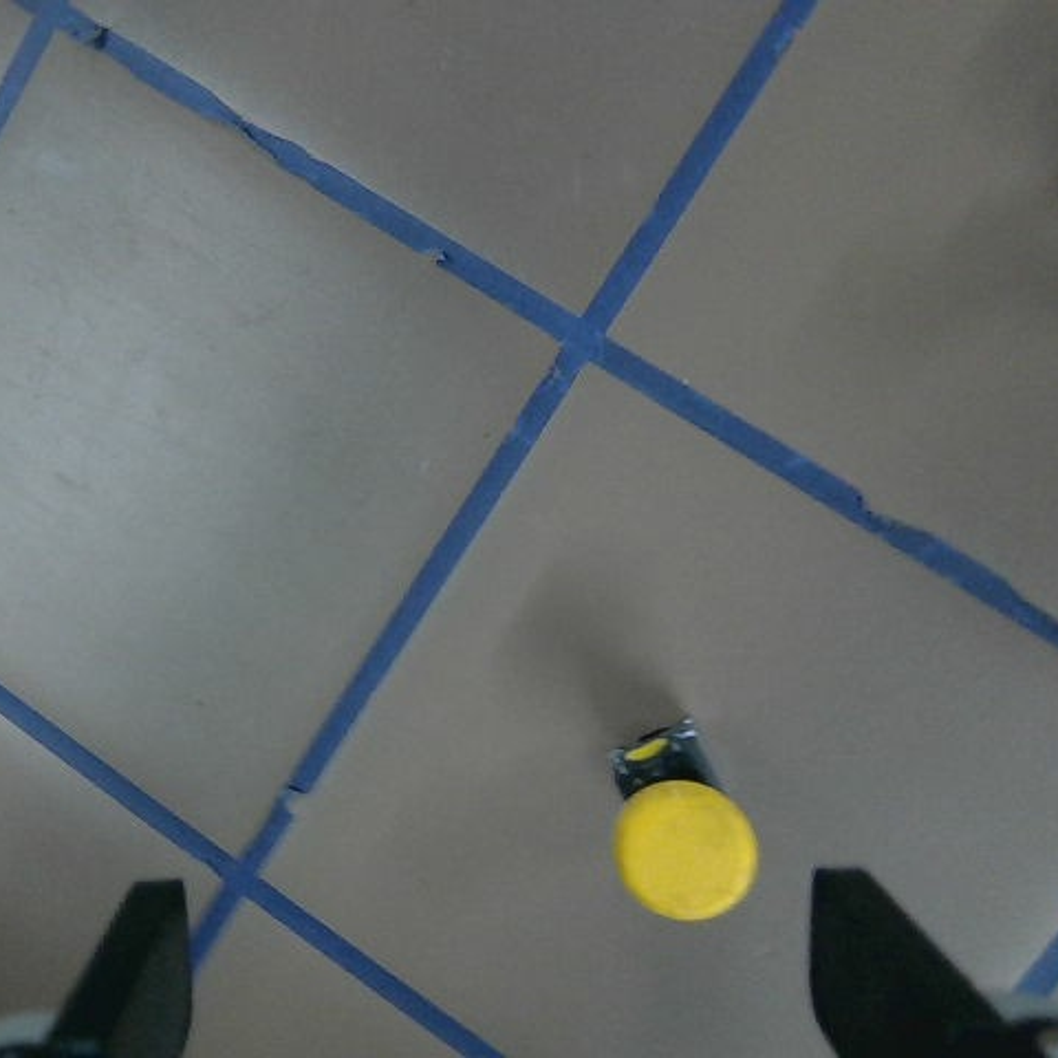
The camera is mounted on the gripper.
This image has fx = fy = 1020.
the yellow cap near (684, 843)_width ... 3.8 cm
